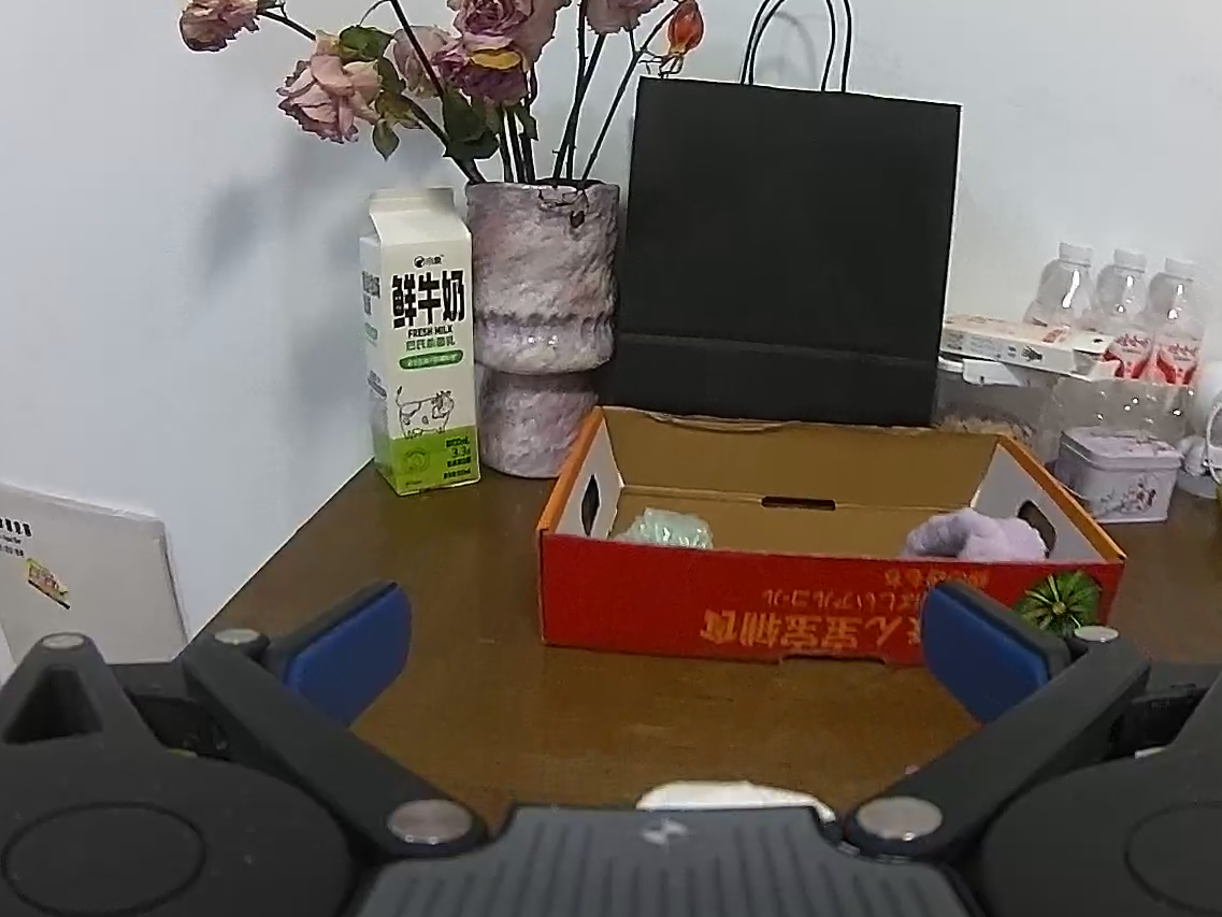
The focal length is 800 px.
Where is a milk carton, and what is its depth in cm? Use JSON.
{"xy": [420, 344], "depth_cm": 58.3}
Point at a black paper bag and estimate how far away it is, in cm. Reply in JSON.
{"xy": [784, 259], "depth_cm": 60.1}
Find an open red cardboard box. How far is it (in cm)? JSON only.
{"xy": [828, 624], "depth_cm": 40.7}
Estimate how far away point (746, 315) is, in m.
0.61
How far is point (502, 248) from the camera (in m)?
0.59
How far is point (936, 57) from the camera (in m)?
0.65
